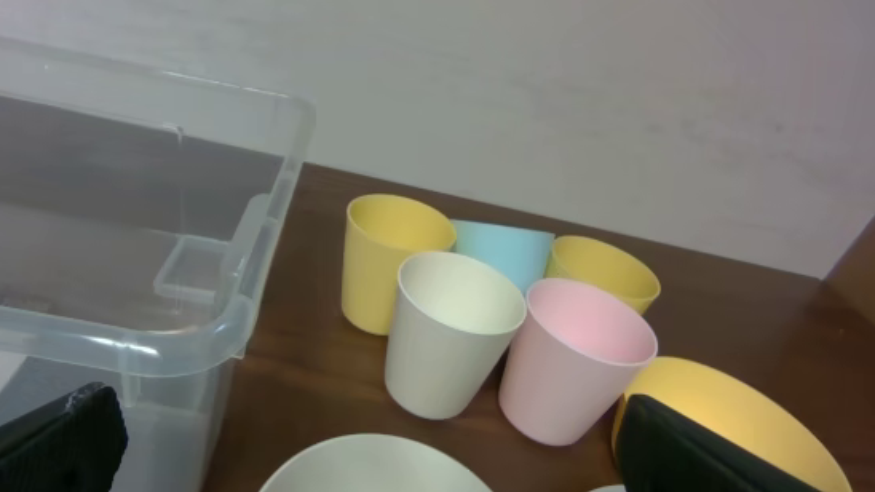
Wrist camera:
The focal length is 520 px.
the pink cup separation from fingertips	0.22m
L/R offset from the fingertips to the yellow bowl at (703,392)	right by 0.23m
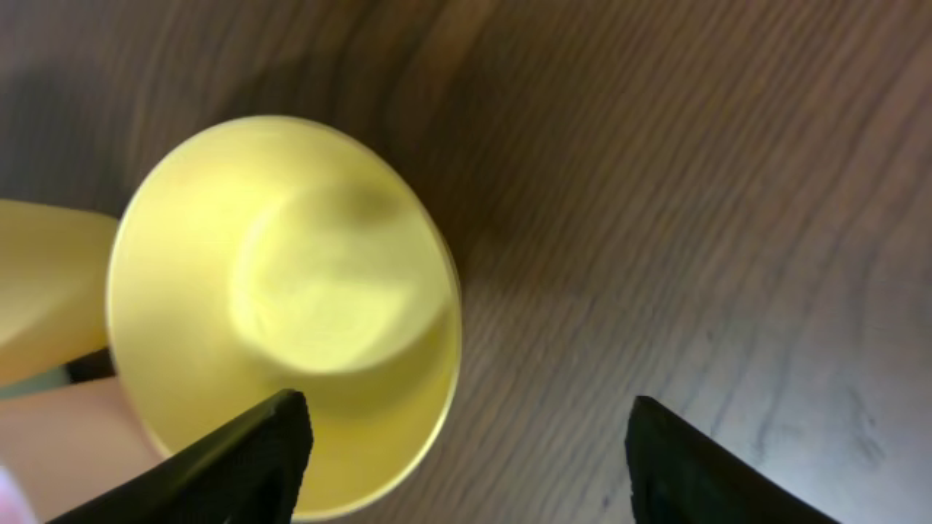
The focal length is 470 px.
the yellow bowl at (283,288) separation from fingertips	0.11m
